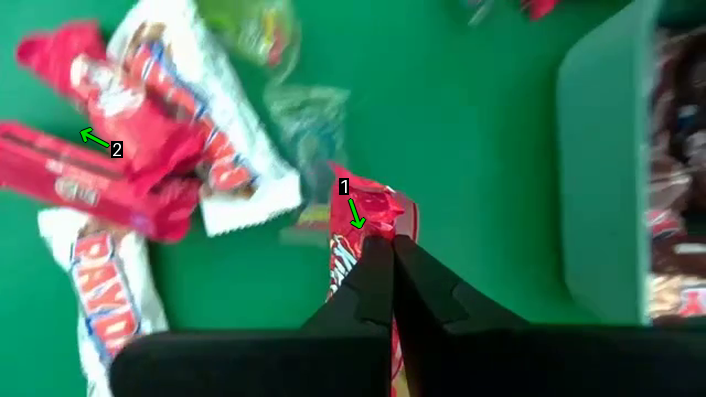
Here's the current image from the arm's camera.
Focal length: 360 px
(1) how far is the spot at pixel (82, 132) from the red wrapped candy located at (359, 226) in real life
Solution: 13.8 cm
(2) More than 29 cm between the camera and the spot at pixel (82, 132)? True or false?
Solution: false
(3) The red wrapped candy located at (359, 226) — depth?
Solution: 10.8 cm
